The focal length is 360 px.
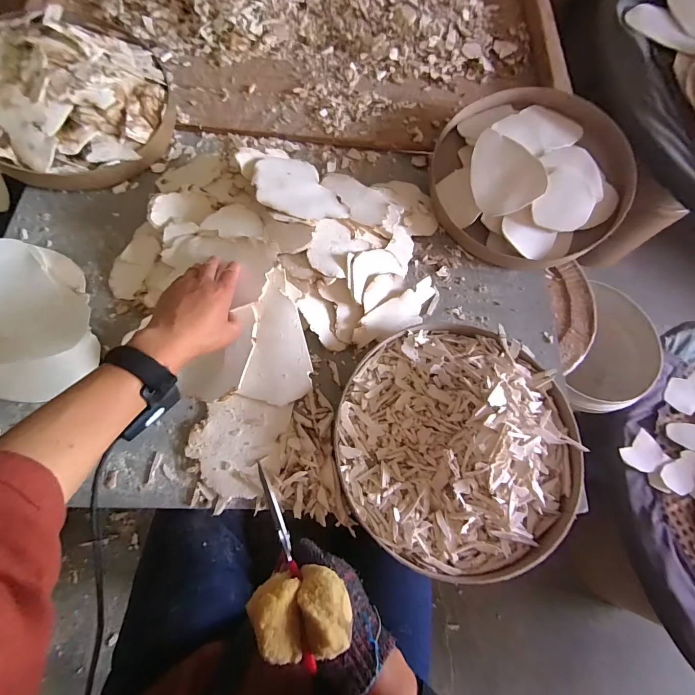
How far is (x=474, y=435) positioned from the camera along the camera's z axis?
1.358 ft

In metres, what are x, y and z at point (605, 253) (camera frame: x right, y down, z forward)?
(0.788, -0.288, 1.090)

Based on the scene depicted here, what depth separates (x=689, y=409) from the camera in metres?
0.745

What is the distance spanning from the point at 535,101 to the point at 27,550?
825 mm

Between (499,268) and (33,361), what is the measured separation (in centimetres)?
66.3

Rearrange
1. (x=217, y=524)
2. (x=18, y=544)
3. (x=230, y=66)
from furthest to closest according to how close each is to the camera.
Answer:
(x=230, y=66), (x=217, y=524), (x=18, y=544)

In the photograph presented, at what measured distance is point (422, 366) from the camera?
1.574 ft

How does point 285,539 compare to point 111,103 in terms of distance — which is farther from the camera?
point 111,103

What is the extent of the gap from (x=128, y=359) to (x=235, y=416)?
0.166m

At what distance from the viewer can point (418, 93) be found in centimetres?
66.5

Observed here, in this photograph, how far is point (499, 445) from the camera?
0.405m

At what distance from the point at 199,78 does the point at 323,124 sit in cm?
24.2

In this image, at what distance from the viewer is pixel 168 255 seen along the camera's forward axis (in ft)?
1.644

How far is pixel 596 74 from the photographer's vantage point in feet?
2.457

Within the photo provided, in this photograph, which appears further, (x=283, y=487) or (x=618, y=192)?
(x=618, y=192)

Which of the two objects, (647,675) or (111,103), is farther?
(647,675)

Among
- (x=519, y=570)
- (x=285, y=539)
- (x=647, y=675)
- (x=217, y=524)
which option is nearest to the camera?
(x=285, y=539)

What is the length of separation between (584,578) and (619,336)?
1.986 ft

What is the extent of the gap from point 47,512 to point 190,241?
1.188ft

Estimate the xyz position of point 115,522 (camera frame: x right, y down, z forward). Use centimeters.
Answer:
(-58.8, 44.3, 90.7)

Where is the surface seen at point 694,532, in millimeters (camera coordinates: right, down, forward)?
(644, 344, 663)

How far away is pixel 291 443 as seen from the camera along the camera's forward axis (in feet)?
1.470

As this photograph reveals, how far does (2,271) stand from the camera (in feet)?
1.443
